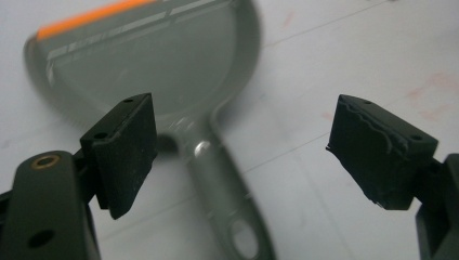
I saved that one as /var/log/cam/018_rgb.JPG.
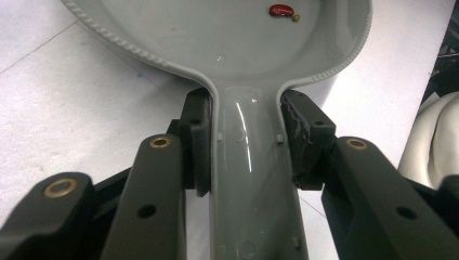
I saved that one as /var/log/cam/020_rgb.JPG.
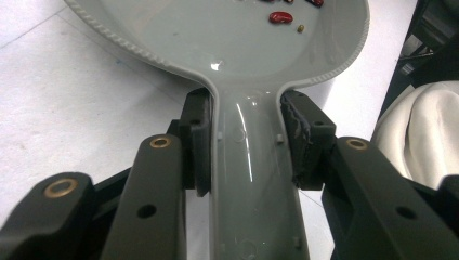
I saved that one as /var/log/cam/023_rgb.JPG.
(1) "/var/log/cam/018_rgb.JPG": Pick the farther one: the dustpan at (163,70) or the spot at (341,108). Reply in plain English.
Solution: The dustpan at (163,70), by depth.
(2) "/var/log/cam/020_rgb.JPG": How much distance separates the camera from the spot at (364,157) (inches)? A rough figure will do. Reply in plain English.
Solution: Looks like 3 in.
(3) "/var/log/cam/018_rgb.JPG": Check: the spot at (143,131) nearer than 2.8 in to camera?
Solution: No.
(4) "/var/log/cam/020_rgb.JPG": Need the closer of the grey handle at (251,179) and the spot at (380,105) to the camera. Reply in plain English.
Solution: It looks like the grey handle at (251,179) is nearer.
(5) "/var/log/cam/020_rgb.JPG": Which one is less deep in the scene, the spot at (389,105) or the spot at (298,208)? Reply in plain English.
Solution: The spot at (298,208).
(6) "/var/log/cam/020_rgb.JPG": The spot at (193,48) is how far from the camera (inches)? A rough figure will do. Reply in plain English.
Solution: It's about 5 in away.
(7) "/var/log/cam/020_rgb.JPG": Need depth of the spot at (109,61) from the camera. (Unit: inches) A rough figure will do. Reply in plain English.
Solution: Close to 5 in.
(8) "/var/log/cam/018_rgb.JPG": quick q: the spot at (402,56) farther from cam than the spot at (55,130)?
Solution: Yes.
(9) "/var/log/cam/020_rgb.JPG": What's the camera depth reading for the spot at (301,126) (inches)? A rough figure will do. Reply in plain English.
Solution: Around 3 in.
